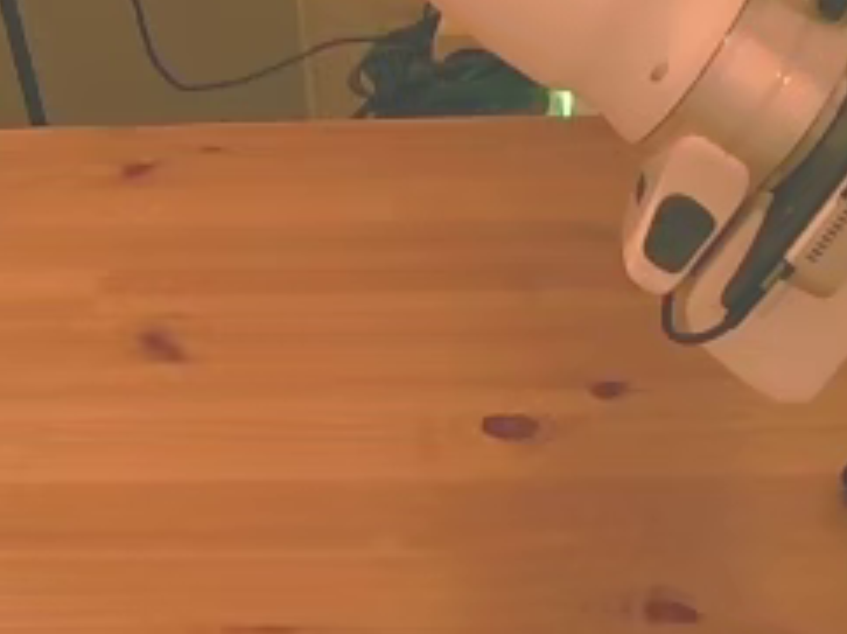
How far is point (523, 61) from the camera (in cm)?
53.3
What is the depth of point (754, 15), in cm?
51.3
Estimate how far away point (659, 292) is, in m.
0.55
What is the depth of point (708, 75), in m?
0.51
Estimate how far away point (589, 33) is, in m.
0.51
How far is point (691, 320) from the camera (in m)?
0.56
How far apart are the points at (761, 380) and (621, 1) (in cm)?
17.1
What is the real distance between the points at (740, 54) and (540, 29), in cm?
7.4
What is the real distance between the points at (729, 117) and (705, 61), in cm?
2.6
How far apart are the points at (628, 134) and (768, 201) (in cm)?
6.2
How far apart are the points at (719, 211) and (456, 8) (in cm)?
12.8
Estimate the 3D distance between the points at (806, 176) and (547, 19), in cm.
11.8
